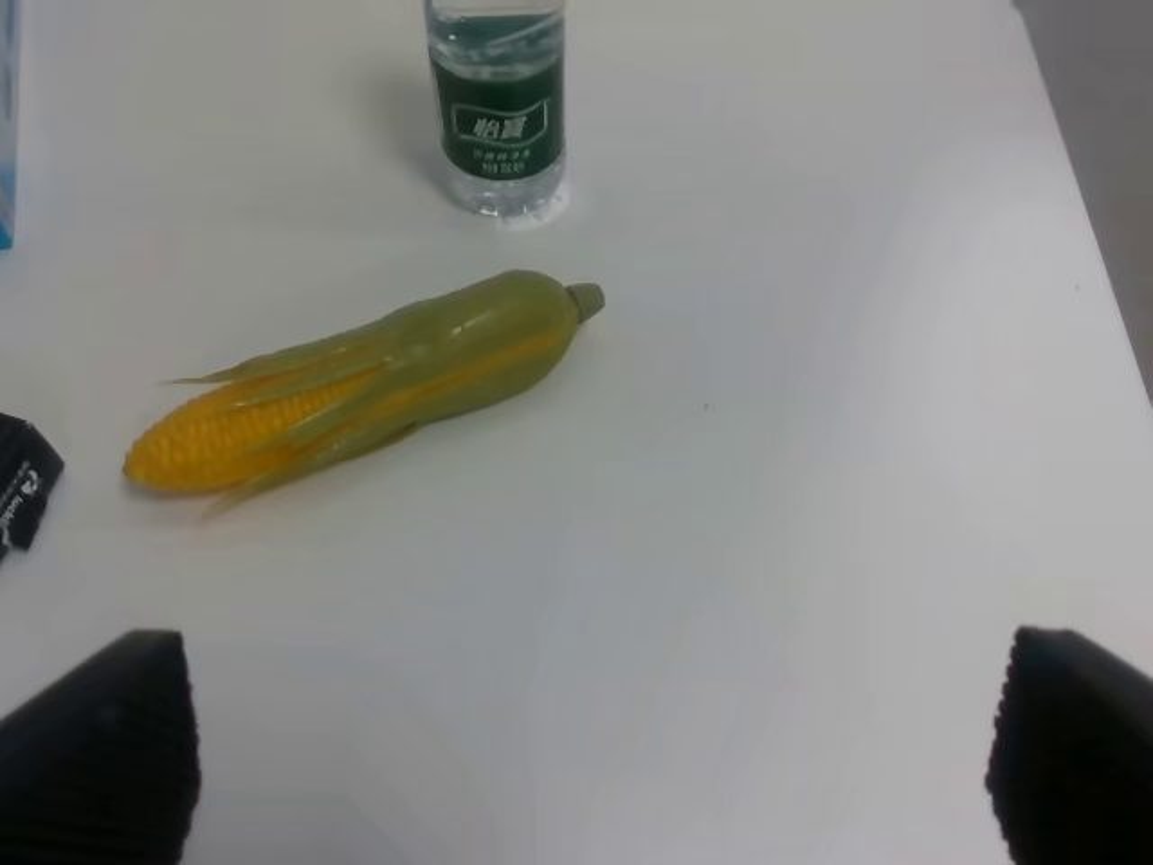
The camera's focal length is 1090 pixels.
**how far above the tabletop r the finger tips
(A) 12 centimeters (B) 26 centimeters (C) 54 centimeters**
B

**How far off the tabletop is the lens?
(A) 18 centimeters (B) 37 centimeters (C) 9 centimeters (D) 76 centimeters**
B

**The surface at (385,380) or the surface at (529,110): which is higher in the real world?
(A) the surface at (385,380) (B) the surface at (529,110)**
B

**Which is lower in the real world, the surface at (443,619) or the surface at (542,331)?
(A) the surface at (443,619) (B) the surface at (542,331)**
A

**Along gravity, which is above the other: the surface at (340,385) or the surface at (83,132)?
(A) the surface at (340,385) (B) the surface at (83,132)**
A

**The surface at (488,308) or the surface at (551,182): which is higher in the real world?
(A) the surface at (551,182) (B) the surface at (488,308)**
B

